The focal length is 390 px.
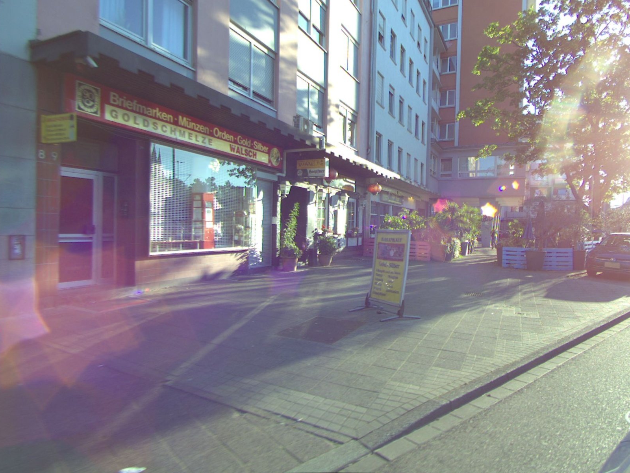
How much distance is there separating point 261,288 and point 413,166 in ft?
65.1

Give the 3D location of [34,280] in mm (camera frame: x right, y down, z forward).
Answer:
(-4200, 629, 6074)

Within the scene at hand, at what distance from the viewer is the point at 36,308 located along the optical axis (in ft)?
20.2

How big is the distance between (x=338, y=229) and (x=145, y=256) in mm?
8683

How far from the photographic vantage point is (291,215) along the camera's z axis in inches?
448

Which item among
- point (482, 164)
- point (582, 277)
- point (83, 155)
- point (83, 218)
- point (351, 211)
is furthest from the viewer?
point (482, 164)

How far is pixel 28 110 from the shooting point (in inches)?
234

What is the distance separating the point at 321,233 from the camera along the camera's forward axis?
554 inches

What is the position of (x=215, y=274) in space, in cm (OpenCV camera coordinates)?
(-239, 89, 955)

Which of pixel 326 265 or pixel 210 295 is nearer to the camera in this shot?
pixel 210 295

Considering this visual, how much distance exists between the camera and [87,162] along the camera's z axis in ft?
28.1

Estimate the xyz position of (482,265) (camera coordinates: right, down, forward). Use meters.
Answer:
(6.42, 1.08, 14.67)

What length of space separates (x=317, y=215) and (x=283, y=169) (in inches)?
104

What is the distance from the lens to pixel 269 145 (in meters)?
11.1

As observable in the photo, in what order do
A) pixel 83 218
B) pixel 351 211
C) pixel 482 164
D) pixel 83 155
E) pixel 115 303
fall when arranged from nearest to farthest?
1. pixel 115 303
2. pixel 83 218
3. pixel 83 155
4. pixel 351 211
5. pixel 482 164

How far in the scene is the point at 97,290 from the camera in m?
7.00

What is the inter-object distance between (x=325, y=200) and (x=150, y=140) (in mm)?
8126

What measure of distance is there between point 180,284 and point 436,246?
11.3 meters

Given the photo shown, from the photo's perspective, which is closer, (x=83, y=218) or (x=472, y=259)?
(x=83, y=218)

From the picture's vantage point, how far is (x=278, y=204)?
44.6 ft

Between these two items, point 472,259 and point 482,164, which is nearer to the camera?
point 472,259

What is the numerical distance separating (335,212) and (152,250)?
8.61 meters

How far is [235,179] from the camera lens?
10975mm
